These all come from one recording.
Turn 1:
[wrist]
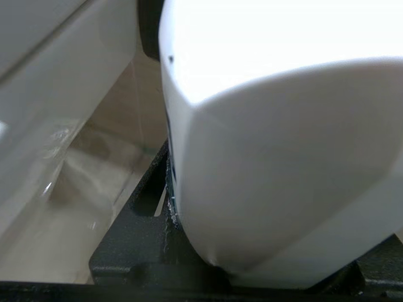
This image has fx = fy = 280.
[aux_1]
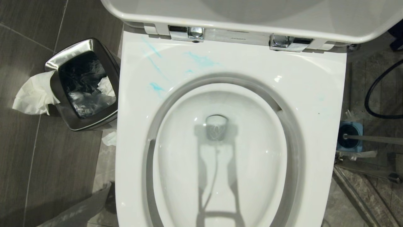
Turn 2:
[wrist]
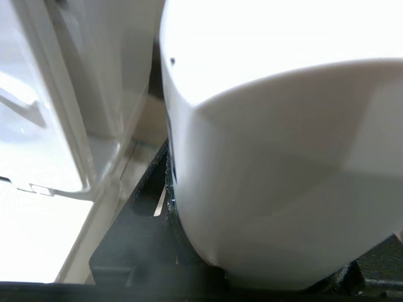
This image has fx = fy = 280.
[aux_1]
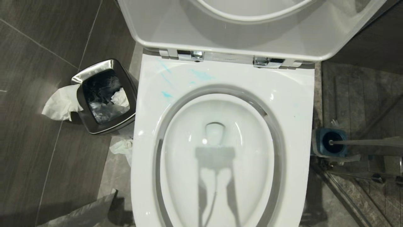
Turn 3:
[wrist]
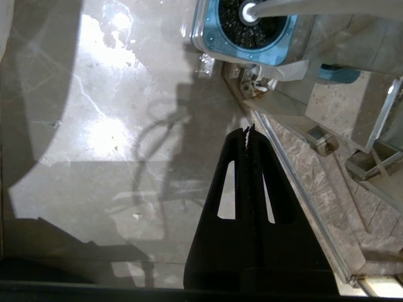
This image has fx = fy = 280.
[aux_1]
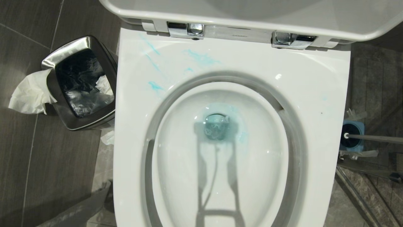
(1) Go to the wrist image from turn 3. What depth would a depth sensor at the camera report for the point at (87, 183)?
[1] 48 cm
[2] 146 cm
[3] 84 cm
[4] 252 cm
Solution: [1]
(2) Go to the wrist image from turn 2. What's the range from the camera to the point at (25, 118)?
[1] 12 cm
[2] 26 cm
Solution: [2]
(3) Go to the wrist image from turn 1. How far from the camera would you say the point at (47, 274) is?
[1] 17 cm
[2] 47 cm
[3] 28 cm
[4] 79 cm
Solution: [2]
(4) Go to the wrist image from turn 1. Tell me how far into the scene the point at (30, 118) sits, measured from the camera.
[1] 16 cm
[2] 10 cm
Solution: [1]
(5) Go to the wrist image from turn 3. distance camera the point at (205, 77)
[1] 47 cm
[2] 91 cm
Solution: [1]
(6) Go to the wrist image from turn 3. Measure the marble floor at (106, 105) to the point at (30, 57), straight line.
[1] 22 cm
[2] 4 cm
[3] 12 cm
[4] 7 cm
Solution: [3]
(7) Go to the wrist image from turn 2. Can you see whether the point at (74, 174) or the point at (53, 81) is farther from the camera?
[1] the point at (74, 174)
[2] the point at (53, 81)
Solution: [1]
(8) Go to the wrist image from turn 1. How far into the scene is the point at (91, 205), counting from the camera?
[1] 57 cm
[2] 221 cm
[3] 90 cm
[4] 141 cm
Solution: [1]
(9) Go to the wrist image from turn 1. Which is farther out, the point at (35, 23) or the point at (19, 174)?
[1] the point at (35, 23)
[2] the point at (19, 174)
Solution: [2]
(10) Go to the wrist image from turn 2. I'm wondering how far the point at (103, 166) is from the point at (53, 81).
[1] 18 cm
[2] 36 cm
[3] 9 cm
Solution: [1]
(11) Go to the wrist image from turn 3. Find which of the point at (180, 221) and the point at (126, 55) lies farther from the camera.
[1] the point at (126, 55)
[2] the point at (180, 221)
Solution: [2]
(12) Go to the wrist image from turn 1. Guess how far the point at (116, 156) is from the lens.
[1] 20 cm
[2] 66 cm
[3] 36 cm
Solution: [2]
